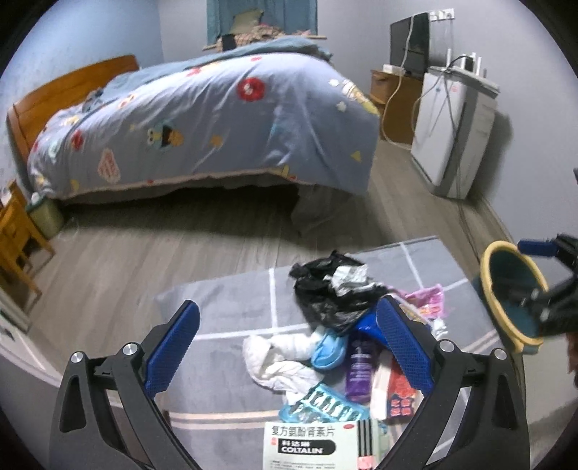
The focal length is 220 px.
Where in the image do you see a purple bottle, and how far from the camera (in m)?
(359, 365), 0.228 m

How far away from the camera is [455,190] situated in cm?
85.5

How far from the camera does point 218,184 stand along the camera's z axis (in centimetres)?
70.4

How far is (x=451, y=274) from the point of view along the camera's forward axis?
331mm

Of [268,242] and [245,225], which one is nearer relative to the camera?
[268,242]

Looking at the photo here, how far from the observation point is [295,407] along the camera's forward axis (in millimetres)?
209

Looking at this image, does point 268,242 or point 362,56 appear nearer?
point 268,242

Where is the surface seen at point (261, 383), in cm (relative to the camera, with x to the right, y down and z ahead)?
(-3.5, 18.0, 23.3)

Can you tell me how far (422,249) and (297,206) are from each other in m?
0.442

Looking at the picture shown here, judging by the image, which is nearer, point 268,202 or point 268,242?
point 268,242

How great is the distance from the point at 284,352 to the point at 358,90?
629 millimetres

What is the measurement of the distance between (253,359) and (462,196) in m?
1.185

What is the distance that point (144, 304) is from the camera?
0.553 meters

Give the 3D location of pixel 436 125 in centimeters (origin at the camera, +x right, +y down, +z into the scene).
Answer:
(70.2, -53.6, 78.3)

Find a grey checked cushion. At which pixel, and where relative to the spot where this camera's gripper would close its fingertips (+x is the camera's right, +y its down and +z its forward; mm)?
(224, 304), offset (-98, 65, 188)

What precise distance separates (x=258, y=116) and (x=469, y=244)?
2.940 ft

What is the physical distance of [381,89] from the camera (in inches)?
47.37

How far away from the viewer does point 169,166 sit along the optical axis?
640mm

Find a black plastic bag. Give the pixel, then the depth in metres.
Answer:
(325, 293), 0.266 metres

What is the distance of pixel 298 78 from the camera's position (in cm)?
47.2

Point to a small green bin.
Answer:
[45,217]

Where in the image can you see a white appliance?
(452, 137)

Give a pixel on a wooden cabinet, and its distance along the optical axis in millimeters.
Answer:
(394, 101), 1137 millimeters
